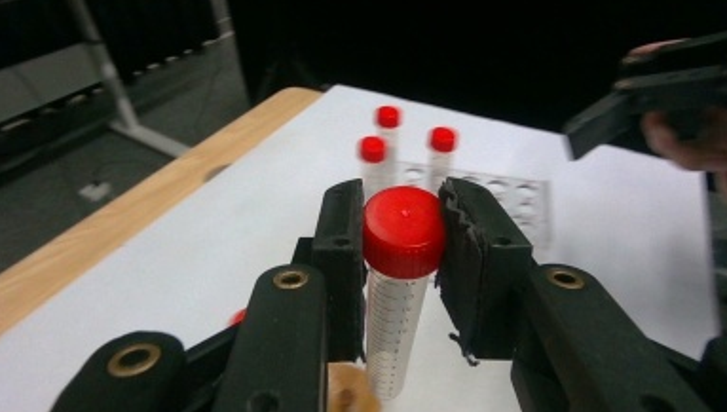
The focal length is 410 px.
What distance is pixel <67, 321> from the camera at (inches)?
Looks like 13.4 in.
how far away is pixel <522, 333> from the camera in this shot
Give it in inches.
Maybe 2.9 in.
How far away from the viewer does pixel <507, 411> sit (inches)?
Roughly 11.0 in.
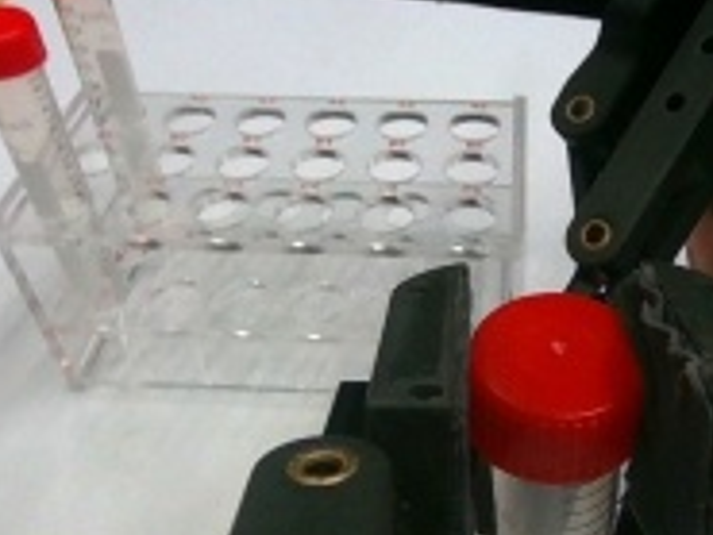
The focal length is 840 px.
What distance is pixel <556, 252> from the camera at (inches)?
Looks like 13.2 in.
how far away is pixel <186, 282> from the camera in this shot
Give it in inches.
Maybe 10.4 in.
How far away from the viewer does pixel <645, 136> sit (inches)?
Roughly 5.0 in.
